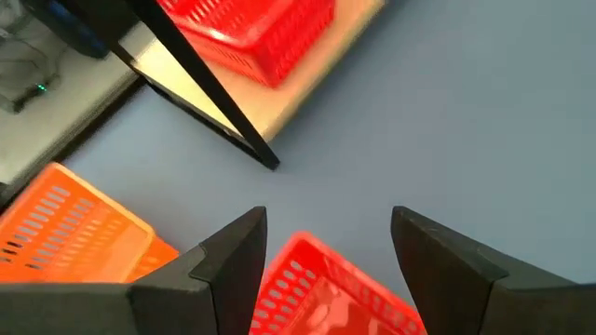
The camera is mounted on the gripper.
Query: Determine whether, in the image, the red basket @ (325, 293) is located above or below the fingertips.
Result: In the image, the red basket @ (325, 293) is below the fingertips.
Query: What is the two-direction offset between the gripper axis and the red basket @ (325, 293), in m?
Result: To line the gripper up with the red basket @ (325, 293) in its own frame, it should move 0.007 m right and 0.100 m down.
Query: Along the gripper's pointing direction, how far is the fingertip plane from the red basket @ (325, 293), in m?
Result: Ignoring sideways offset, the red basket @ (325, 293) is ahead of the fingertips along the gripper's pointing direction by 0.074 m.
